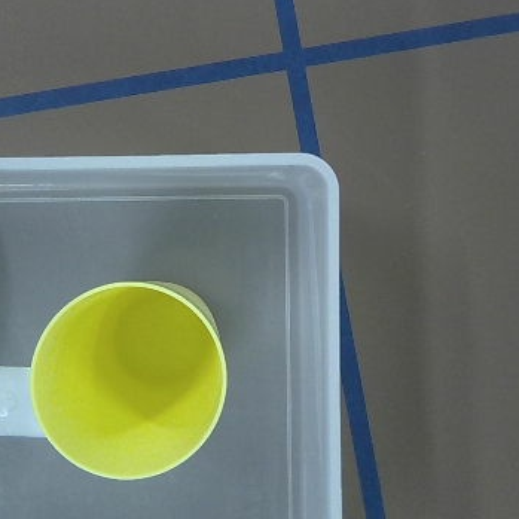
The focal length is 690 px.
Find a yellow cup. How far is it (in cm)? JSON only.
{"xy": [127, 369], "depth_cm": 34.5}
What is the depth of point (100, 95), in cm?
36.1
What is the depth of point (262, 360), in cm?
35.6
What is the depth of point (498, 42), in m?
0.37
